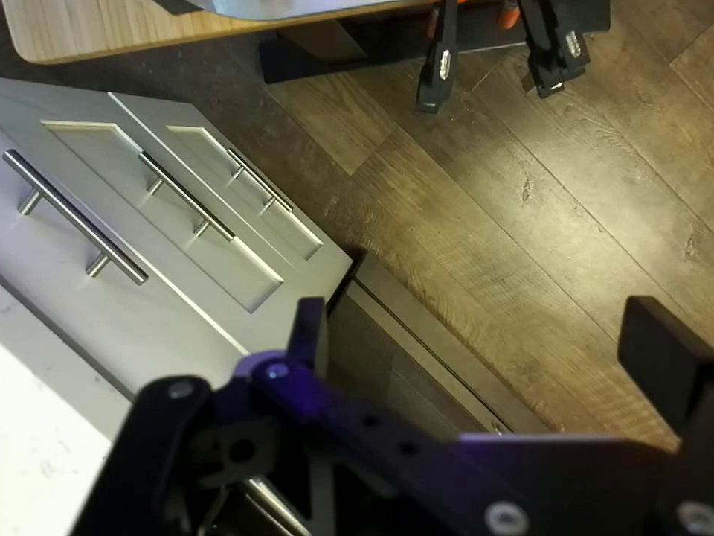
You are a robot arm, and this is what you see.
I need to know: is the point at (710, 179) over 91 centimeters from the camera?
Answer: Yes.
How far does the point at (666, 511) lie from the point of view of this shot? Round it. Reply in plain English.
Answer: Looks like 7 centimeters.
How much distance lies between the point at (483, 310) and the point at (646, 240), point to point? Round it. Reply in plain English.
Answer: It's about 39 centimeters.
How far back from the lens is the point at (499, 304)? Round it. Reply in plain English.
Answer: Approximately 126 centimeters.
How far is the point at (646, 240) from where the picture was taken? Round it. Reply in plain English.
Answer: Its depth is about 118 centimeters.
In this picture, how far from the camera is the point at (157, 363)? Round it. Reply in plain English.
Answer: Approximately 46 centimeters.
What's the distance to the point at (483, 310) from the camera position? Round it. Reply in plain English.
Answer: About 127 centimeters from the camera.
